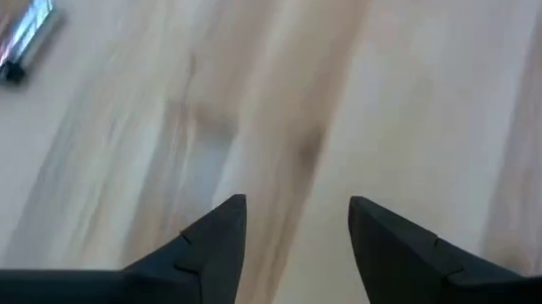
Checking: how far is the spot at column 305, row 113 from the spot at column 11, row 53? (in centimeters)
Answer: 14.8 cm
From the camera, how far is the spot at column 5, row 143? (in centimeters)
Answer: 15.3 cm
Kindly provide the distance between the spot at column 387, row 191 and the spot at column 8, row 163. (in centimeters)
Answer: 18.2 cm
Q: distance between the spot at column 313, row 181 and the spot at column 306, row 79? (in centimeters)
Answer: 5.0 cm
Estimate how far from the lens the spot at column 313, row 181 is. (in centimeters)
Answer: 15.3 cm
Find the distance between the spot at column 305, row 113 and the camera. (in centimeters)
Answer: 15.7 cm
